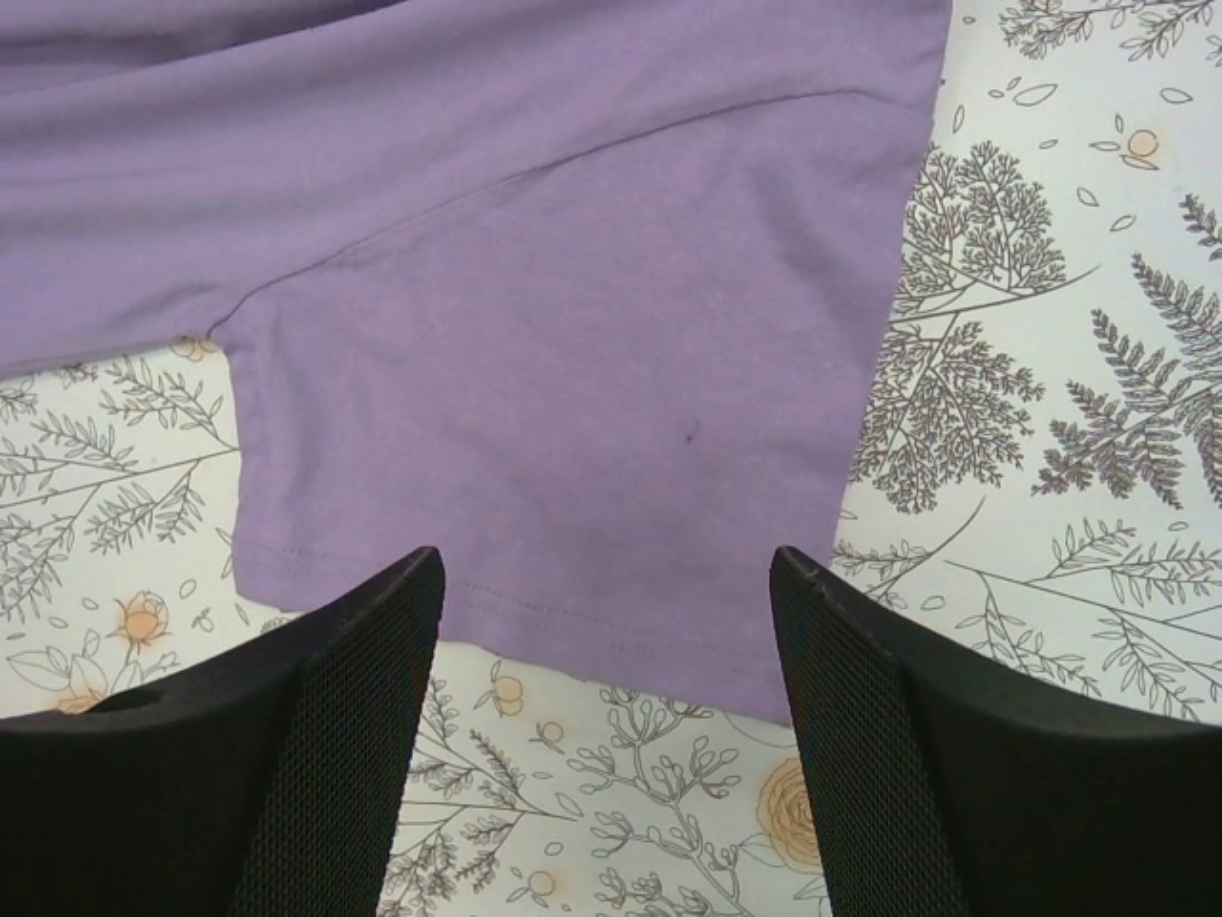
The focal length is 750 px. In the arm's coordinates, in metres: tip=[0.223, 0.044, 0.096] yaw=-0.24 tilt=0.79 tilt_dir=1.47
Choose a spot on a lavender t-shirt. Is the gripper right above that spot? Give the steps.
Lavender t-shirt: pixel (541, 268)
Spot straight below the gripper: (647, 504)
Gap right in the image ≈ -0.033 m
Gap up in the image ≈ 0.072 m
Image right, in the arm's axes = (cos(yaw), sin(yaw)) = (cos(-0.24), sin(-0.24)) = (0.971, -0.238)
Image up, in the arm's axes = (-sin(yaw), cos(yaw)) = (0.238, 0.971)
Move = gap right × image right + gap up × image up = -0.033 × (0.971, -0.238) + 0.072 × (0.238, 0.971) = (-0.015, 0.078) m
New position = tip + move = (0.223, 0.044) + (-0.015, 0.078) = (0.208, 0.122) m
Distance to move = √((-0.015)² + 0.078²) = 0.079 m
Lined up (within 0.02 m)? 0.079 ≥ 0.02, so no
